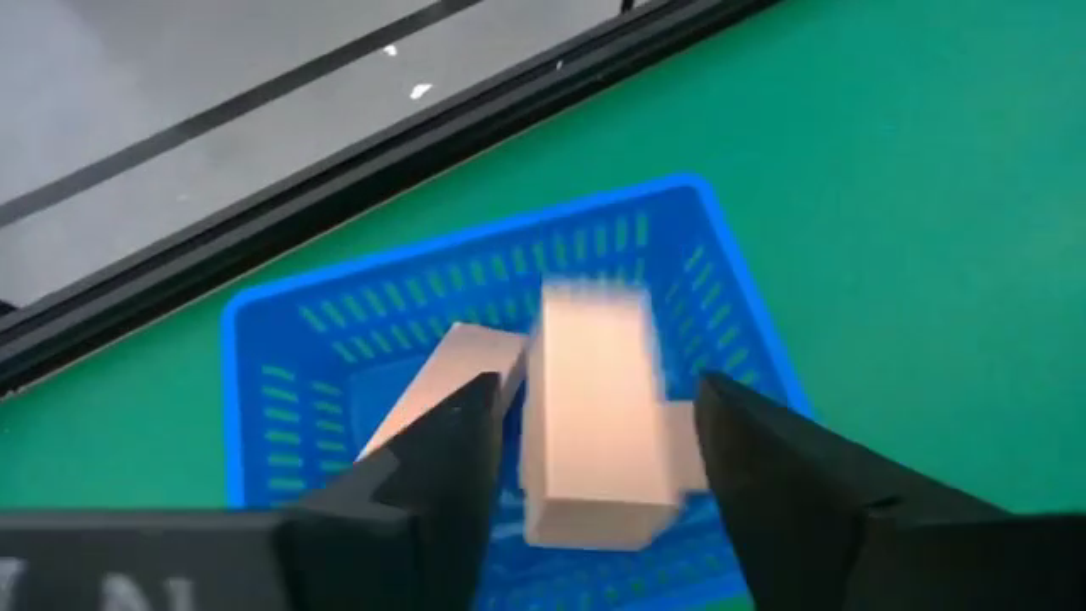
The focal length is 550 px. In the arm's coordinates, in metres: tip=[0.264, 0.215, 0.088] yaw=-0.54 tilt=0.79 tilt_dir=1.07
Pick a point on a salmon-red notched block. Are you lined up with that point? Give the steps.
Salmon-red notched block: at (477, 348)
Spot straight below the gripper: (595, 429)
Error right in the picture ≈ -0.038 m
Error up in the picture ≈ 0.042 m
Picture right, in the arm's axes = (cos(yaw), sin(yaw)) = (cos(-0.54), sin(-0.54)) = (0.858, -0.514)
Picture up, in the arm's axes = (-sin(yaw), cos(yaw)) = (0.514, 0.858)
Move = error right × picture right + error up × picture up = -0.038 × (0.858, -0.514) + 0.042 × (0.514, 0.858) = (-0.011, 0.056) m
New position = tip + move = (0.264, 0.215) + (-0.011, 0.056) = (0.253, 0.271) m
Distance to move = √((-0.011)² + 0.056²) = 0.057 m
Lined up (within 0.02 m)? 0.057 ≥ 0.02, so no
